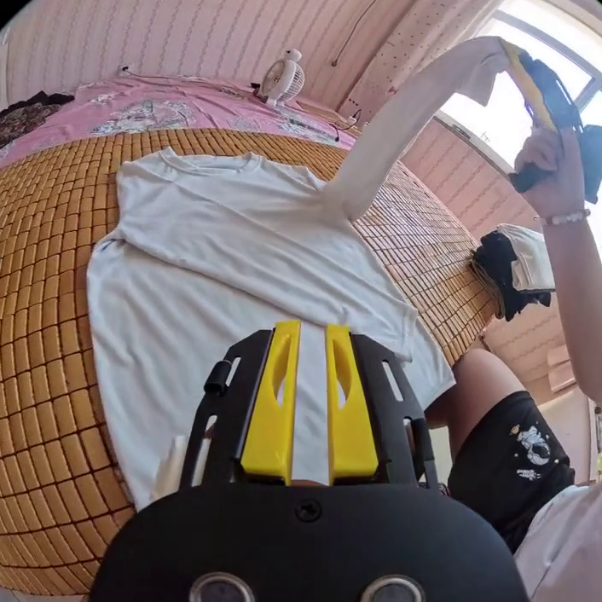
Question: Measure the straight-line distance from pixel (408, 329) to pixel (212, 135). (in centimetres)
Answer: approx. 72.3 centimetres

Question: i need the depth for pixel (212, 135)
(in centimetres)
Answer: approx. 58.6 centimetres

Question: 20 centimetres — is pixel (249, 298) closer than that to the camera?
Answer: no

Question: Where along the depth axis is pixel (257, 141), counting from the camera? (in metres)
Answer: approx. 0.649 metres

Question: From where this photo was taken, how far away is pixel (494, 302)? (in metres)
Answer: approx. 0.672 metres

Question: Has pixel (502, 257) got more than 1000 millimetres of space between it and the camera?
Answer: no

